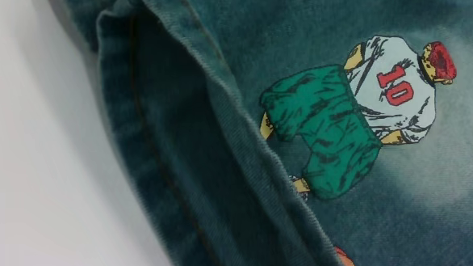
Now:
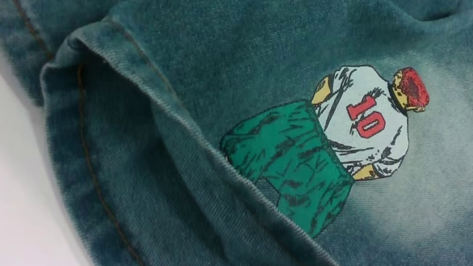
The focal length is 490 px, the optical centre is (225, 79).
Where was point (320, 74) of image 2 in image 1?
[353, 41]
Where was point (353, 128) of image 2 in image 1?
[383, 95]
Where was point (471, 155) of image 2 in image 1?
out of view
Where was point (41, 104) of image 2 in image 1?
[96, 49]
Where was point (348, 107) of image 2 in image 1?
[378, 75]
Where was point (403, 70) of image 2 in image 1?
[433, 44]
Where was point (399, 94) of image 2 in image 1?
[428, 66]
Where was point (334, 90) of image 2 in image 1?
[366, 58]
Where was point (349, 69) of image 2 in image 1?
[381, 38]
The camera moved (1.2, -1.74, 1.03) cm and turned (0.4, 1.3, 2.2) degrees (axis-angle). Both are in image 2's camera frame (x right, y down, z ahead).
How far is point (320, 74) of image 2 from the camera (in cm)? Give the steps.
Match in image 1: (353, 41)
Lens distortion: small
Without the rotation = (353, 41) rotated by (-0.4, -1.3, -2.2) degrees = (340, 40)
Parallax in y = 40 − 74 = -34 px
Pixels from centre = 40 − 79 = -39 px
Depth = (focal length × move down − pixels from centre × move ahead) / parallax = (490 × (-1.74) − (-39) × 1.03) / (-34) = (-852.6 − (-40.17)) / (-34) = -812.43 / (-34) = 23.9 cm
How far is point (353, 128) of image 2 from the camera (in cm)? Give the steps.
Match in image 1: (383, 95)
Lens distortion: small
Without the rotation = (383, 95) rotated by (-0.4, -1.3, -2.2) degrees = (371, 92)
Parallax in y = 92 − 128 = -36 px
Pixels from centre = 92 − 79 = 13 px
Depth = (focal length × move down − pixels from centre × move ahead) / parallax = (490 × (-1.74) − 13 × 1.03) / (-36) = (-852.6 − 13.39) / (-36) = -865.99 / (-36) = 24.1 cm
